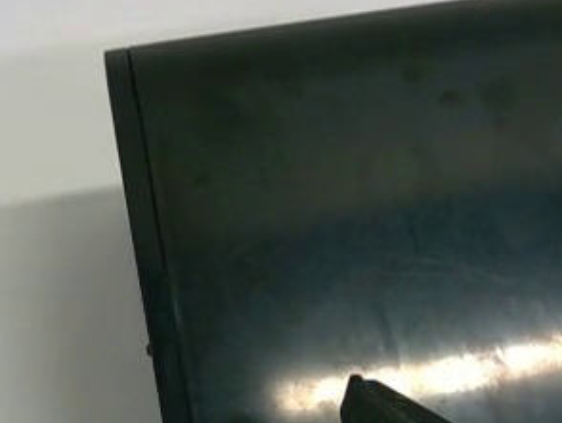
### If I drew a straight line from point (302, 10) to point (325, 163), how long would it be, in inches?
9.7 in

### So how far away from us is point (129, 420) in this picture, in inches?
14.9 in

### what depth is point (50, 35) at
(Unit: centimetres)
43.8 cm

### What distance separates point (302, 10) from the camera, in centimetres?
46.5 cm

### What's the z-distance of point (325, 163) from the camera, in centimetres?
24.0 cm

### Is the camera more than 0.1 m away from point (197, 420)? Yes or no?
yes

